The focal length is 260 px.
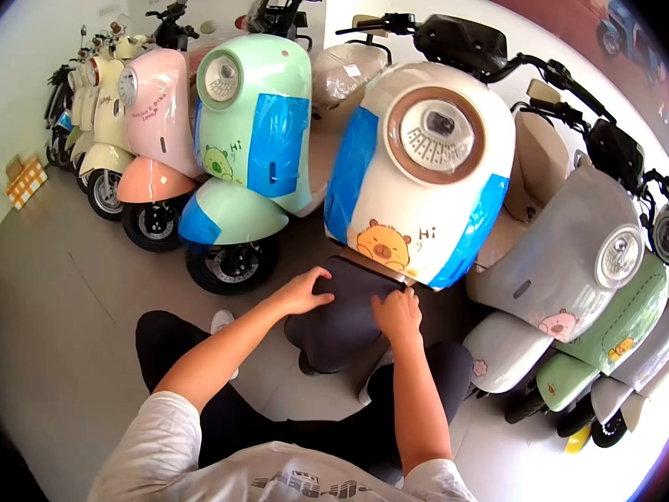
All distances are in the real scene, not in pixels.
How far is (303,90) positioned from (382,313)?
57.3cm

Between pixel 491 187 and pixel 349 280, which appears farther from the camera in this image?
pixel 349 280

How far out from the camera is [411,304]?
0.470 m

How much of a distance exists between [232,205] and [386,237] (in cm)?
50.3

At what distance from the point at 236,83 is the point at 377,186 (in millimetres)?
404

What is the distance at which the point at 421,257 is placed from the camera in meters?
0.486

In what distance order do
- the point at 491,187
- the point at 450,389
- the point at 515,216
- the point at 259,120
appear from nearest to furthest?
1. the point at 491,187
2. the point at 450,389
3. the point at 259,120
4. the point at 515,216

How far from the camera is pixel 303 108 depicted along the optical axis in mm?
575

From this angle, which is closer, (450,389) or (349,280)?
(450,389)

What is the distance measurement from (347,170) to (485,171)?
268 mm

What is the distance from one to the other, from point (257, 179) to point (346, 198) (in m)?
0.269

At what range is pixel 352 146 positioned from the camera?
1.565 feet

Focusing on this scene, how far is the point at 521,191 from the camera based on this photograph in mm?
813

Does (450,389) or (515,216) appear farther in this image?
(515,216)

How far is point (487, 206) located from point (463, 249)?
10.0 centimetres

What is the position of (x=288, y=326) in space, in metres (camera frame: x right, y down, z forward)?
(-0.123, 0.207, 0.673)

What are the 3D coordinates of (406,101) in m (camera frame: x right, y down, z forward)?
(0.116, -0.232, 0.344)

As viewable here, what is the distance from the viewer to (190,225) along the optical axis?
72.3 centimetres

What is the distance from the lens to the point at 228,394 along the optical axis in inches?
19.91

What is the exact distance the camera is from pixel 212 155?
0.614 m

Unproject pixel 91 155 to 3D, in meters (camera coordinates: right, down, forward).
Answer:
(-1.350, -0.551, 0.875)

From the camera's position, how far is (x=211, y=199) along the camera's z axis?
0.740 metres

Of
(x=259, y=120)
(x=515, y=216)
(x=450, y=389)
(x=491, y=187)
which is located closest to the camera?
(x=491, y=187)
